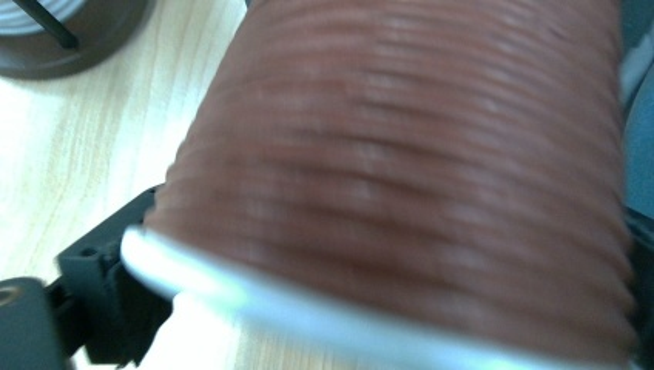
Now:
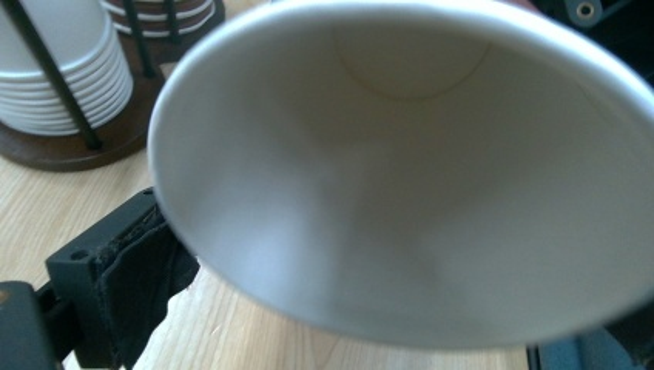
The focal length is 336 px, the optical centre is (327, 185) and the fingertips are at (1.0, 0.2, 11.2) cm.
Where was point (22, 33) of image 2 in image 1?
out of view
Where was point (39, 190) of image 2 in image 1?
[28, 103]
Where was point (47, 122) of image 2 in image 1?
[3, 17]
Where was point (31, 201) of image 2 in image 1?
[24, 117]
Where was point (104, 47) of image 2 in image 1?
out of view
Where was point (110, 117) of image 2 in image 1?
[79, 4]
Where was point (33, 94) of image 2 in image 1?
out of view
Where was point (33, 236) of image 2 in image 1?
[36, 156]
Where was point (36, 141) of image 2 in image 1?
[3, 43]
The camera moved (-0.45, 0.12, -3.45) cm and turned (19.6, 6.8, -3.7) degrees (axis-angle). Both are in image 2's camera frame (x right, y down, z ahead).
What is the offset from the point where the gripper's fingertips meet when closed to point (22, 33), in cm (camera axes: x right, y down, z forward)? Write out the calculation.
Match in image 1: out of view, so can't triangulate
Estimated depth ≈ 12.7 cm
Right of the camera = (x - centre x) · depth / focal length = (22 - 327) · 12.7 / 336 = -11.5 cm
Down from the camera = (y - centre y) · depth / focal length = (33 - 185) · 12.7 / 336 = -5.7 cm
From the fingertips = (right, down, depth) - fingertips = (-11.5, -5.7, 12.7) - (1.0, 0.2, 11.2) = (-12.5, -5.9, 1.5) cm
Between the fingers? no
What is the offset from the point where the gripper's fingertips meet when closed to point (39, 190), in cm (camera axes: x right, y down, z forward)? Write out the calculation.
Match in image 1: (28, 103)
Lens distortion: small
Corrected for the turn = (28, 103) rotated by (-19.6, -6.8, 3.7) degrees = (-36, 195)
Parallax in x = -36 - 39 = -75 px
Pixels from centre = -36 - 327 = -363 px
Depth = (focal length · move right - pixels from centre · move ahead) / parallax = (336 · (-0.45) - (-363) · (-3.45)) / (-75) = (-151.2 - 1252.35) / (-75) = -1403.55 / (-75) = 18.7 cm
Right of the camera ≈ -16.2 cm
Down from the camera ≈ 0.3 cm
From the fingertips = (right, down, depth) - fingertips = (-16.2, 0.3, 18.7) - (1.0, 0.2, 11.2) = (-17.2, 0.1, 7.5) cm
Between the fingers? no
